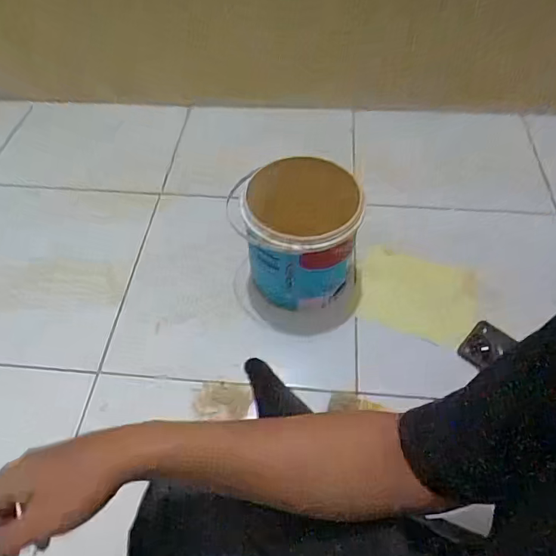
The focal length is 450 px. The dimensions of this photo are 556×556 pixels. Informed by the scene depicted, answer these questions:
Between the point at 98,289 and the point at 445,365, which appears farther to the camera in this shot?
the point at 98,289

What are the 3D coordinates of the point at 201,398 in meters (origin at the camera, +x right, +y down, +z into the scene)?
(-0.116, 0.182, 0.679)

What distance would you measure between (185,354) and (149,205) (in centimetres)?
42.0

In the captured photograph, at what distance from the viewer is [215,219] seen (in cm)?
91.7

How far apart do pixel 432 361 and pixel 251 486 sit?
0.422 metres

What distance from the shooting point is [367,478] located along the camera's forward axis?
397 millimetres

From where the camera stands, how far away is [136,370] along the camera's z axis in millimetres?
710

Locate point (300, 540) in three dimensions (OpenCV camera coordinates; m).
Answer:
(0.021, 0.235, 0.402)

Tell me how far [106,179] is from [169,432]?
712 millimetres

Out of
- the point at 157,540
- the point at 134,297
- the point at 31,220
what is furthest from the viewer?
the point at 31,220

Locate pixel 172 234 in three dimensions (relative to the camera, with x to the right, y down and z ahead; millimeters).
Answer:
(-211, -86, 898)

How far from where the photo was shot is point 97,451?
0.364m

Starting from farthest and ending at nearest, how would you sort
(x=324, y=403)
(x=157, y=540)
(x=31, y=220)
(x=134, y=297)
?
(x=31, y=220) → (x=134, y=297) → (x=324, y=403) → (x=157, y=540)

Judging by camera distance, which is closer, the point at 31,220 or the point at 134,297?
the point at 134,297

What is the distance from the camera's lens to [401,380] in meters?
0.690

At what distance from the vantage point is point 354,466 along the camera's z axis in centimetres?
40.0

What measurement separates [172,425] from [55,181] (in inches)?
29.40

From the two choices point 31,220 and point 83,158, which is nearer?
point 83,158

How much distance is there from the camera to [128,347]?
72.8 centimetres

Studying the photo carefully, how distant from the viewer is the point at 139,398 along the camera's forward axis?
69.1cm

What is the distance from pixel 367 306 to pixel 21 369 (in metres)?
0.585

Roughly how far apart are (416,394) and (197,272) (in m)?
0.431

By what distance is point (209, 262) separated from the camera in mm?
856
